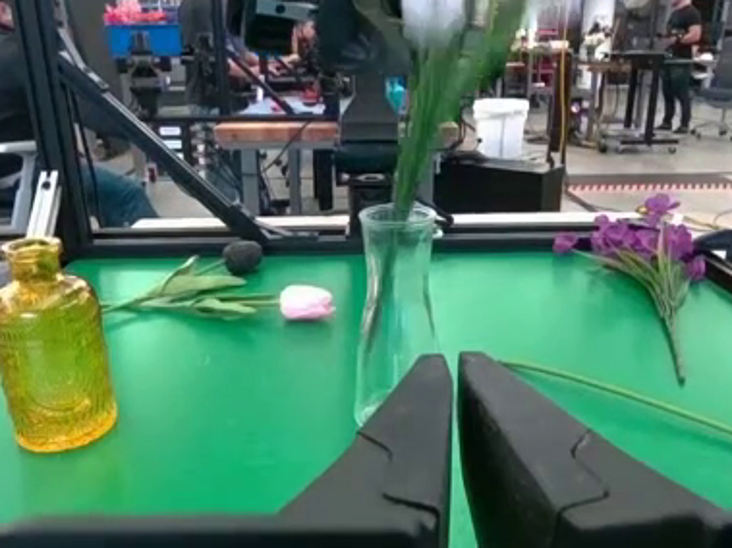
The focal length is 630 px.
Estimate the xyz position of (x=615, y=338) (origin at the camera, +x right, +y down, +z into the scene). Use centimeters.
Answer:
(21.6, 5.6, 53.6)

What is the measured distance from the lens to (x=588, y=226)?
32.33 inches

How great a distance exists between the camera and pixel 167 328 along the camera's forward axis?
1.881 ft

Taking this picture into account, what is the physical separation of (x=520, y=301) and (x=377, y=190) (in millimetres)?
222

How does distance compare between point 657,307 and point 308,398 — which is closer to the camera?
point 308,398

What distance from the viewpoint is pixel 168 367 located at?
0.509 metres

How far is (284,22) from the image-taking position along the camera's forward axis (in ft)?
1.271

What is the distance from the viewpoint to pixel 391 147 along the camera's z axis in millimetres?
697

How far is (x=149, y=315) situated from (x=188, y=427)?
207 millimetres

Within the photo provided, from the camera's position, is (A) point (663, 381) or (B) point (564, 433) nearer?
(B) point (564, 433)

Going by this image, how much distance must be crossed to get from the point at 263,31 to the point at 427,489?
1.210 feet

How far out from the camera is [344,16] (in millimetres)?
378

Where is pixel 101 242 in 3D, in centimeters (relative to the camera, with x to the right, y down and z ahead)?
(-33.8, -4.1, 80.6)

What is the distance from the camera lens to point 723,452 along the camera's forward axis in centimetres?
38.0

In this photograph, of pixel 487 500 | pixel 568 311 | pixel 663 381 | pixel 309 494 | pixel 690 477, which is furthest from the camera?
pixel 568 311

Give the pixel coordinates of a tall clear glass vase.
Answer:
(396,313)

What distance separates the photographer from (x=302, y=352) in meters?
0.528

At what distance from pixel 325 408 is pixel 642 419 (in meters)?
0.216
